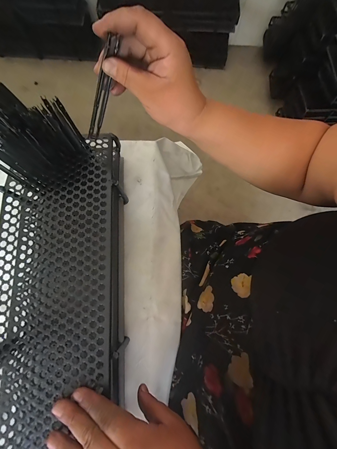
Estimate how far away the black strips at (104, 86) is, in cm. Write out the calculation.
Edge pixels: (114, 34), (92, 138)
Physical size ~ 13.1 cm
Size in pixels = sqrt((114 - 92)**2 + (138 - 34)**2) = 106 px
Focal length ~ 210 px
Distance from the camera = focal length * physical size / size in pixels = 210 * 13.1 / 106 = 26.0 cm
